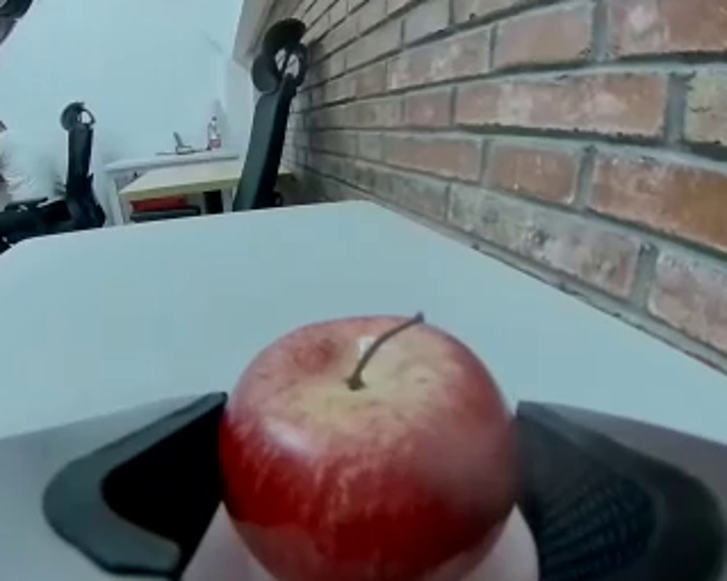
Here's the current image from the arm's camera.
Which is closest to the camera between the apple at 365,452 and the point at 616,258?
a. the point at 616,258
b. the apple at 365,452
b
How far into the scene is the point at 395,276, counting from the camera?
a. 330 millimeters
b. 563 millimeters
a
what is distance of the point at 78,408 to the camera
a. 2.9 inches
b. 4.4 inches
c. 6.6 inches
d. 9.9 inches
c
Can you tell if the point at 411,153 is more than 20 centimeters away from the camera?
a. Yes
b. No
a
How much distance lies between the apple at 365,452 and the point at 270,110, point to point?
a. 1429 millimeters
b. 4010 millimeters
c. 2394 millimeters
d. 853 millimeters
d
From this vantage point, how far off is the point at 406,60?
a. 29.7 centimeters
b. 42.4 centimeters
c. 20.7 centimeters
b
